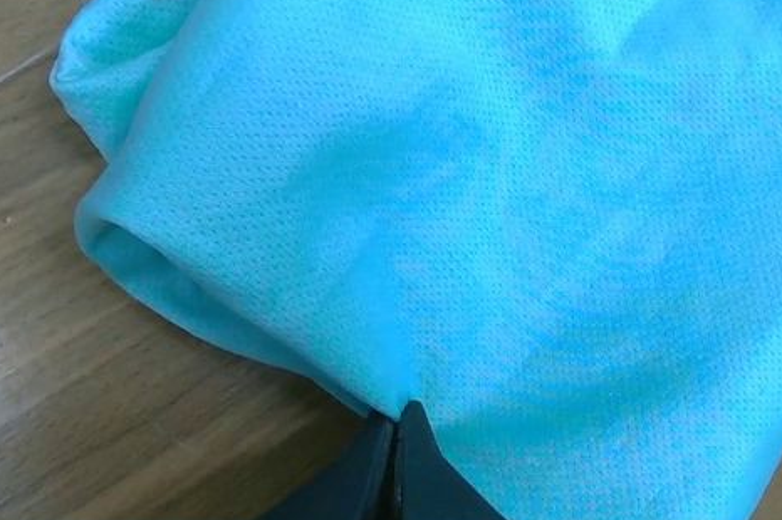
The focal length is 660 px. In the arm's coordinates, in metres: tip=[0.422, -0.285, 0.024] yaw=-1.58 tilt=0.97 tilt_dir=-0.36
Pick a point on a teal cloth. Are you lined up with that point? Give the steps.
Teal cloth: pixel (576, 185)
Spot straight below the gripper: (387, 412)
Gap right in the image ≈ 0.034 m
Gap up in the image ≈ 0.050 m
Image right, in the arm's axes = (cos(yaw), sin(yaw)) = (cos(-1.58), sin(-1.58)) = (-0.009, -1.000)
Image up, in the arm's axes = (-sin(yaw), cos(yaw)) = (1.000, -0.009)
Move = gap right × image right + gap up × image up = 0.034 × (-0.009, -1.000) + 0.050 × (1.000, -0.009) = (0.050, -0.034) m
Target = tip + move = (0.422, -0.285) + (0.050, -0.034) = (0.472, -0.319) m
Distance to move = √(0.050² + (-0.034)²) = 0.060 m
Lined up (within 0.02 m)? 0.060 ≥ 0.02, so no
